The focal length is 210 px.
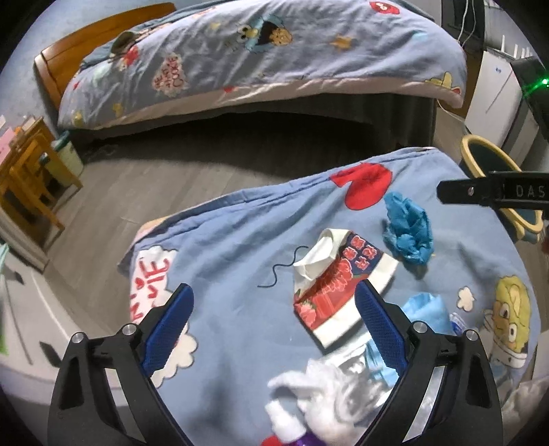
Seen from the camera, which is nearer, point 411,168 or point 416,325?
point 416,325

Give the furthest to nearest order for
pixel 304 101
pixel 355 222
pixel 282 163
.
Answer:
pixel 282 163 → pixel 304 101 → pixel 355 222

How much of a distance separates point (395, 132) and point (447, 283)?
0.444m

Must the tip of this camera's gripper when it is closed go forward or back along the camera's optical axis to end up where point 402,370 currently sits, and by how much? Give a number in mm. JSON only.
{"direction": "back", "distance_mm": 78}

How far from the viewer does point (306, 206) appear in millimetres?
223

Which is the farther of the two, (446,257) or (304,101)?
(304,101)

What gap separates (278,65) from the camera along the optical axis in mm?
406

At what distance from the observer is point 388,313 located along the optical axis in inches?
3.07

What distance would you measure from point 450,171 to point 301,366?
1.153ft

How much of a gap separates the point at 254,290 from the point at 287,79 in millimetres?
470

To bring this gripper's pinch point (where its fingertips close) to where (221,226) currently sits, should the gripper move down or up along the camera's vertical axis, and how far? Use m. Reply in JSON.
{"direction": "up", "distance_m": 0.035}

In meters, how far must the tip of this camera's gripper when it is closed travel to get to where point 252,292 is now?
0.064

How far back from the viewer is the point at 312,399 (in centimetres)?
11.2

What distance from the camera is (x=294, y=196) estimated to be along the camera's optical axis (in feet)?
0.758

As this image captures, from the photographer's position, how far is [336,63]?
13.68 inches

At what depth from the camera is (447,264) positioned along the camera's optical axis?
179mm

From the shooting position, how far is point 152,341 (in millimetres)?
62

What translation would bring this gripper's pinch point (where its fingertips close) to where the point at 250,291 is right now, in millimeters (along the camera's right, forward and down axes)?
(-22, 55, 24)

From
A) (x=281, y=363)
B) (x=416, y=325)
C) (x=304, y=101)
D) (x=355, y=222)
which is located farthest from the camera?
(x=304, y=101)

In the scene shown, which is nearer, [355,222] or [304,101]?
[355,222]

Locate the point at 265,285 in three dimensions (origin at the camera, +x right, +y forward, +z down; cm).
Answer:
(-0.9, 19.0, 5.4)

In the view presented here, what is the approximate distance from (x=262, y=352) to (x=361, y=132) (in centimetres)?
79.2

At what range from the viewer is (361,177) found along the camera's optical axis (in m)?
0.237

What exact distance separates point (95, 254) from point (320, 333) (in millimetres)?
728

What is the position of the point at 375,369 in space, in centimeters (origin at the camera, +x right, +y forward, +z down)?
(8.1, 12.8, 11.5)

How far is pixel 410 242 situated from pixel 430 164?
177mm

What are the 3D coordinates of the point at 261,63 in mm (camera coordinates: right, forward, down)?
(-33, 416, -411)
